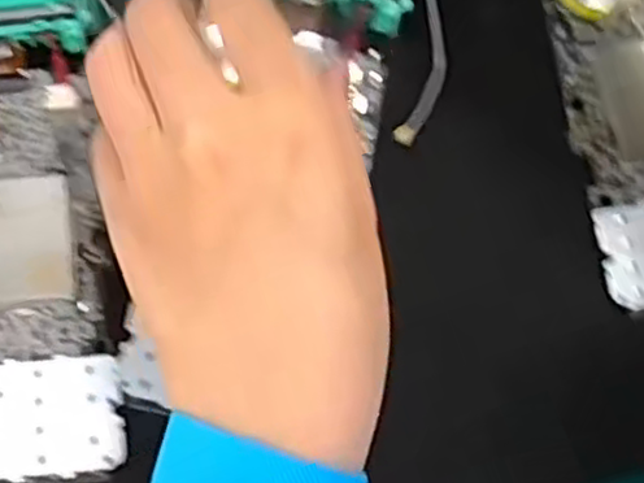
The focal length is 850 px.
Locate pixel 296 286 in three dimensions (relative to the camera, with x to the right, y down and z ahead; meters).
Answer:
(-0.006, 0.011, 0.210)

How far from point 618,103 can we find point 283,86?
151 mm

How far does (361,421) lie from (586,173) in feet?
0.446

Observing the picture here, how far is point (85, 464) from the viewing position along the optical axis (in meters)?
0.259

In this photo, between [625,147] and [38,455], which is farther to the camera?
[625,147]

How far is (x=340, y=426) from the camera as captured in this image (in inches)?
8.53

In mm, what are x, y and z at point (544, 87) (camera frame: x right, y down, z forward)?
(79, -55, 312)

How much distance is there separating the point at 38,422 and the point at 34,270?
0.046 meters

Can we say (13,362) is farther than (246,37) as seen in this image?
Yes

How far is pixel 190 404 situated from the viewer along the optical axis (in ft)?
0.677

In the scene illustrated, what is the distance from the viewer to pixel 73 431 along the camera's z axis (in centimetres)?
26.0

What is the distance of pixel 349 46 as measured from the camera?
28.8cm

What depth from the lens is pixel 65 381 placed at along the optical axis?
0.862 ft

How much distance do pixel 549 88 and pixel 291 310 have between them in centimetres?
15.3

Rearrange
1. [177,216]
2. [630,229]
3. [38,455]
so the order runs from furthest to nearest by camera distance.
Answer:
[630,229] → [38,455] → [177,216]

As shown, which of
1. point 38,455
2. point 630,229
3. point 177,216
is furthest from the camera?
point 630,229

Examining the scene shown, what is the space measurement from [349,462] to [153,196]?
81 mm

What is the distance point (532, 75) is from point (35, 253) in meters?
0.185

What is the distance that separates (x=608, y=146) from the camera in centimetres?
30.5

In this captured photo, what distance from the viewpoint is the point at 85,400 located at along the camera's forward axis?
0.262m

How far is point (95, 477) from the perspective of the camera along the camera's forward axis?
0.857 feet

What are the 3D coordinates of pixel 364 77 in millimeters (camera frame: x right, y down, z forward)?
(14, -56, 290)
